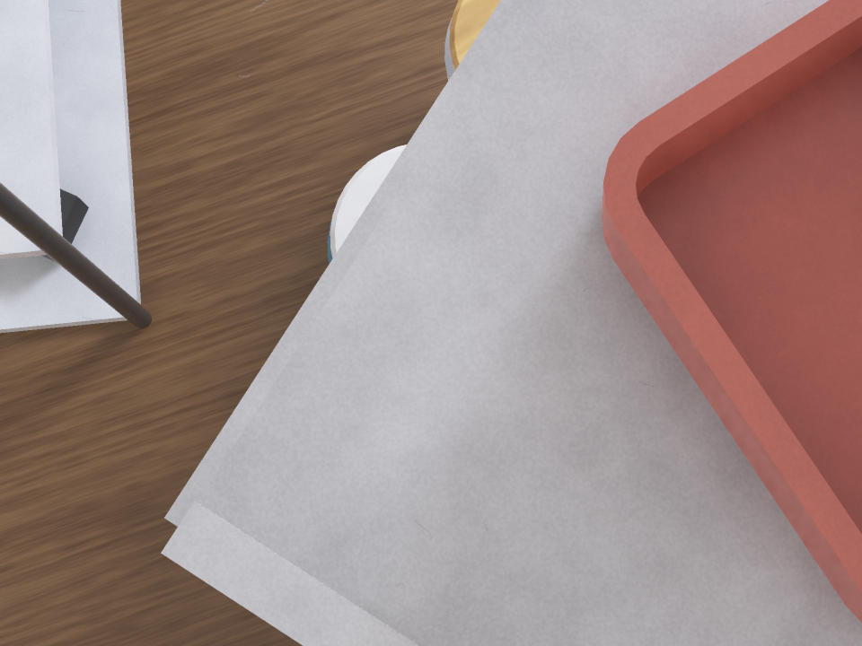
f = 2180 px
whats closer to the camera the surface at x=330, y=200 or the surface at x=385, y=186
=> The surface at x=385, y=186.
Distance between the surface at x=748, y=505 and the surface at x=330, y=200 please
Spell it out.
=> Five hundred thirteen millimetres.
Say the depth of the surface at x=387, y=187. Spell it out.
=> Four hundred fifty-six millimetres.
